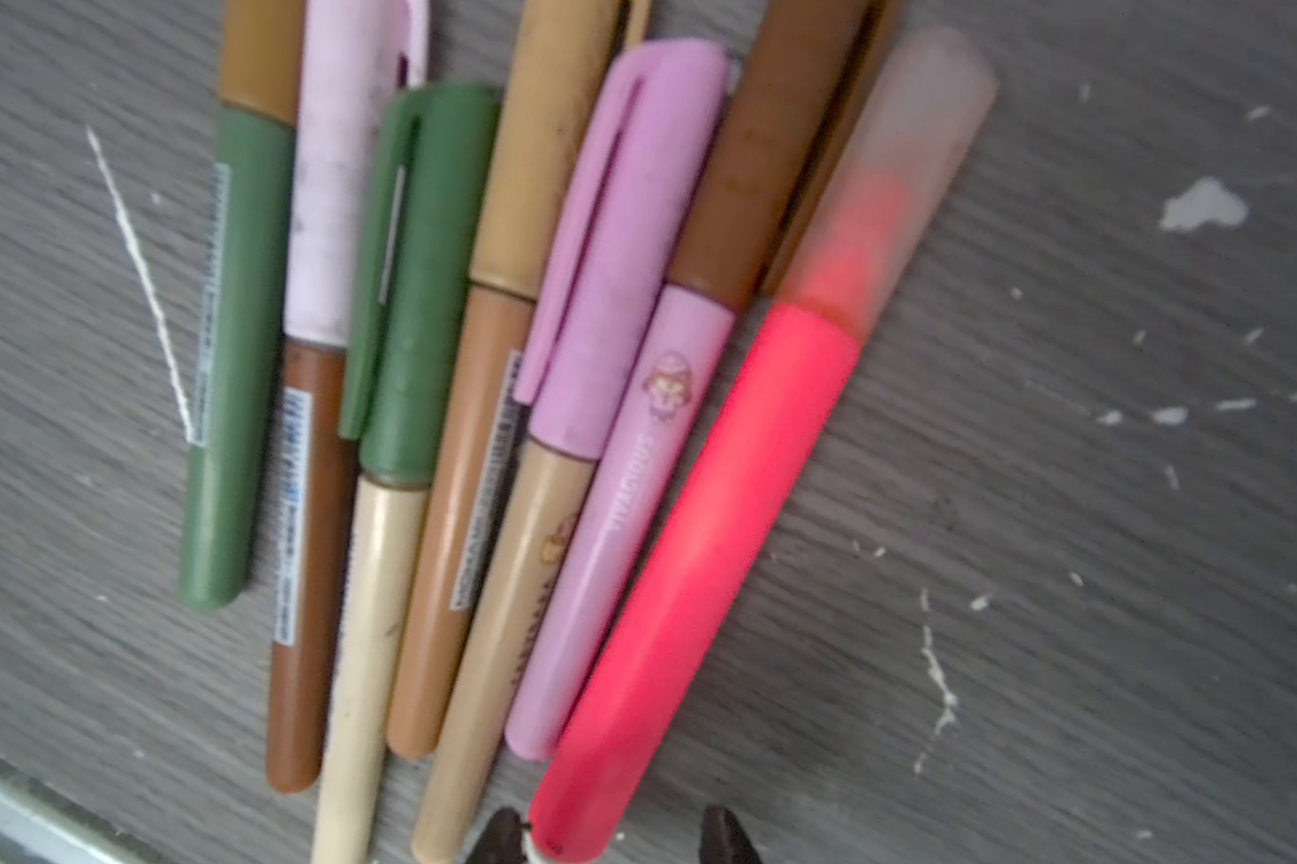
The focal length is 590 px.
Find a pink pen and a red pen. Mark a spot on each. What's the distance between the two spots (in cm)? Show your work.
Pink pen: pixel (663, 93), depth ≈ 8.3 cm
Red pen: pixel (928, 108), depth ≈ 8.6 cm
Difference in the image plane ≈ 3.9 cm
Depth difference = 8.6 − 8.3 = 0.3 cm
Distance = √(difference in the image plane² + depth difference²) = √(3.9² + 0.3²) = 3.9 cm
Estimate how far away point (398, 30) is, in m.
0.090
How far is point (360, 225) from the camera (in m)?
0.093
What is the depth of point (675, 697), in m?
0.098
